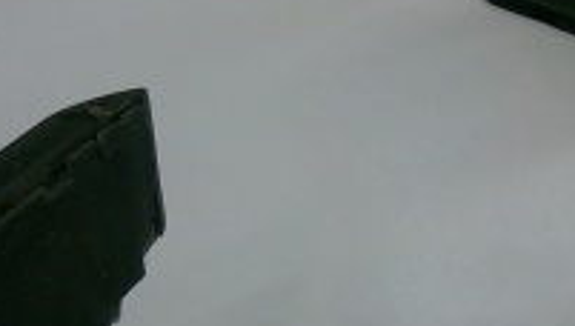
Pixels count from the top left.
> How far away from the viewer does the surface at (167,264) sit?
21.4 cm
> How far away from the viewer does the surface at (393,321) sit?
18.8 cm
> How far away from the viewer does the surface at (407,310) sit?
19.1 cm
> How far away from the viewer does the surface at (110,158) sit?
8.2 cm
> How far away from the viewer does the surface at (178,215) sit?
22.8 cm
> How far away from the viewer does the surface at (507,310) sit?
18.5 cm
